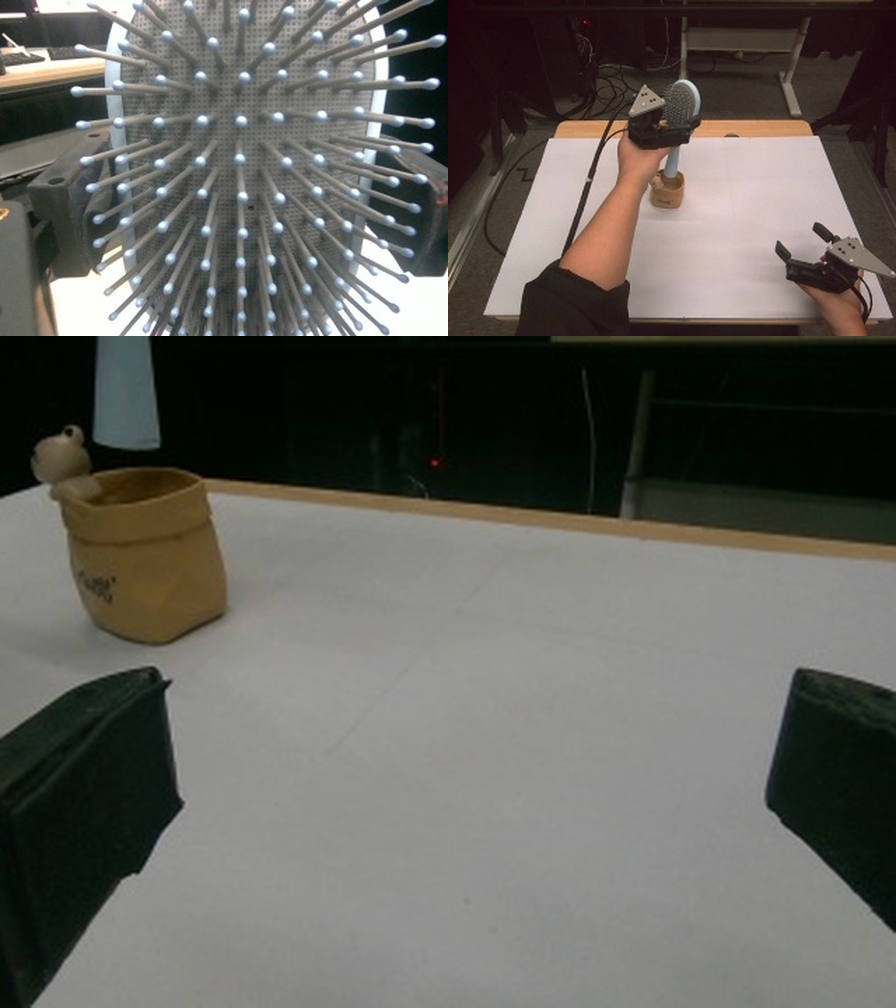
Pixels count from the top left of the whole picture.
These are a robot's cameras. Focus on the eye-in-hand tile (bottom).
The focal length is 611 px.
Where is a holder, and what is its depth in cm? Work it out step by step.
Pixel: (146, 550)
Endpoints: (74, 571), (215, 536)
Size in pixels = √((215 - 74)² + (571 - 536)²) = 145 px
Actual size ≈ 7.5 cm
Distance = focal length · actual size / size in pixels = 611 · 7.5 / 145 = 31.6 cm
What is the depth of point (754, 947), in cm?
17.0
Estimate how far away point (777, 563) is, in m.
0.39
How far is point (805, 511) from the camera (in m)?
1.53
